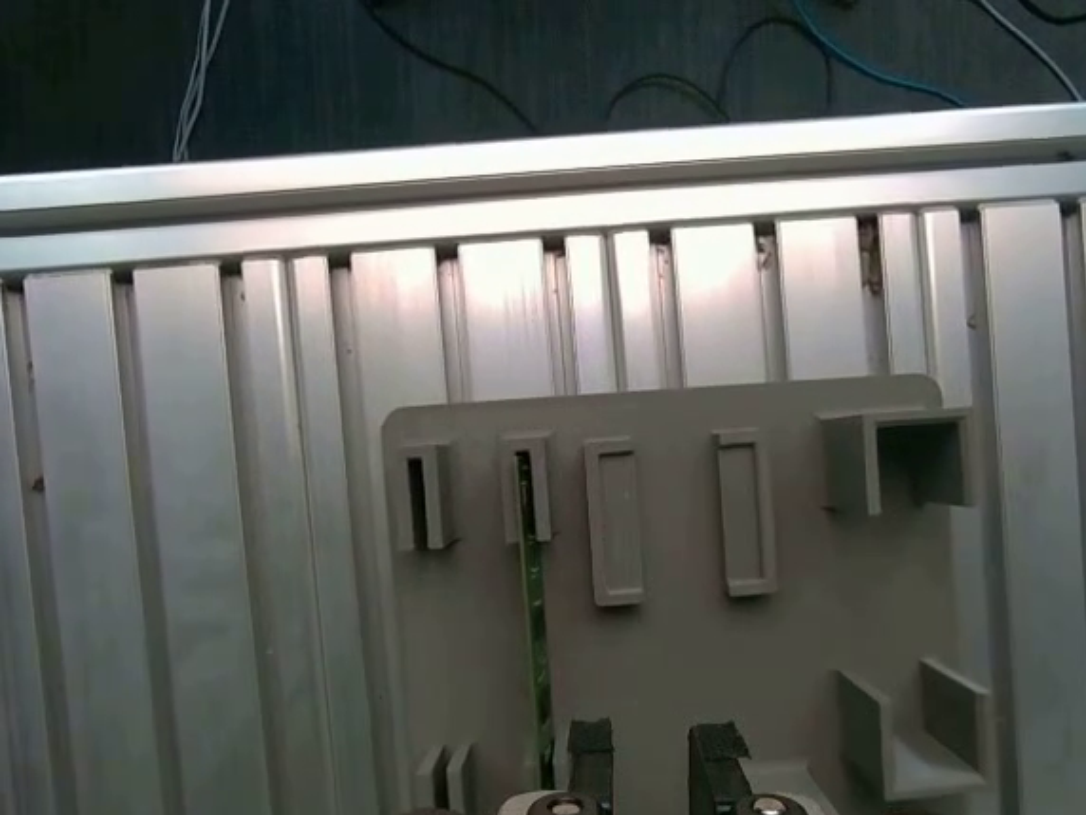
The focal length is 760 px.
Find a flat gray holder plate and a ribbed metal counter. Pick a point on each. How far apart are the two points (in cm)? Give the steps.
Flat gray holder plate: at (798, 665), depth ≈ 27.8 cm
Ribbed metal counter: at (192, 572), depth ≈ 27.6 cm
Gap across the image ≈ 22.7 cm
Depth gap = 27.8 - 27.6 = 0.2 cm
Straight-line distance = sqrt(gap across the image^2 + depth gap^2) = sqrt(22.7^2 + 0.2^2) = 22.7 cm
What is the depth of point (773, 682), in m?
0.278
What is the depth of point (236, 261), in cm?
27.8
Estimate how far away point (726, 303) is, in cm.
28.2
